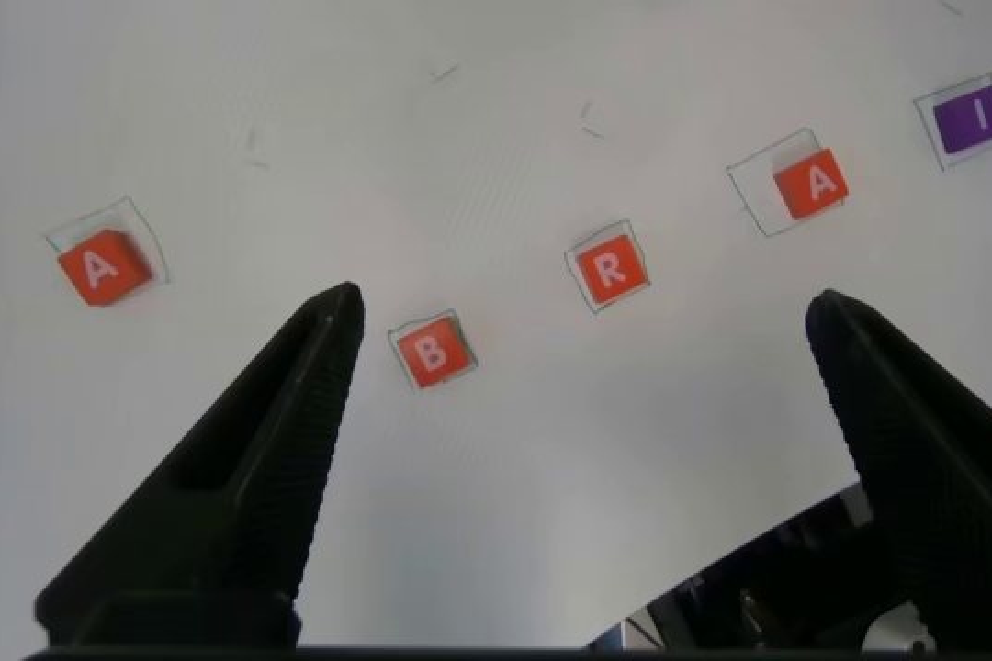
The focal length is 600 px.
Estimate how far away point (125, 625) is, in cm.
6.0
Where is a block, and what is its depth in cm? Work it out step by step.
Pixel: (101, 265)
Edges: (88, 240), (124, 297)
Apparent size = √((124 − 88)² + (297 − 240)²) = 67 px
Physical size ≈ 3.4 cm
Depth = focal length × physical size / apparent size = 600 × 3.4 / 67 = 30.4 cm
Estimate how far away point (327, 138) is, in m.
0.32
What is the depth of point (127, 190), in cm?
31.9
